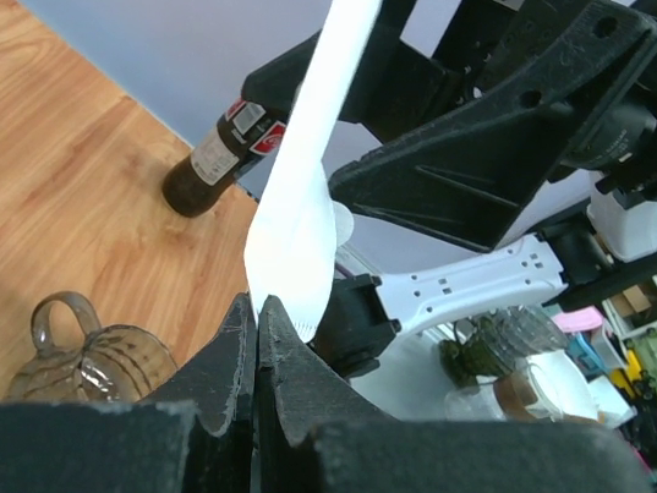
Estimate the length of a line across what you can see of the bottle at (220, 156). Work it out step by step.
Physical size ~ 5.4 cm
Edges: (204, 140), (240, 176)
Apparent size = sqrt((240 - 204)**2 + (176 - 140)**2) = 51 px
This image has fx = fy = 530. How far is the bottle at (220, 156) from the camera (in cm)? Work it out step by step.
Distance from the camera = focal length * physical size / apparent size = 530 * 5.4 / 51 = 56.1 cm
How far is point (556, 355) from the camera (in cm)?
81.8
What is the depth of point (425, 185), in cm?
20.5
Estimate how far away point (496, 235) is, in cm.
21.7
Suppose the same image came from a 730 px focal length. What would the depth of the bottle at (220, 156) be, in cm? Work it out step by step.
Distance from the camera = focal length * physical size / apparent size = 730 * 5.4 / 51 = 77.3 cm
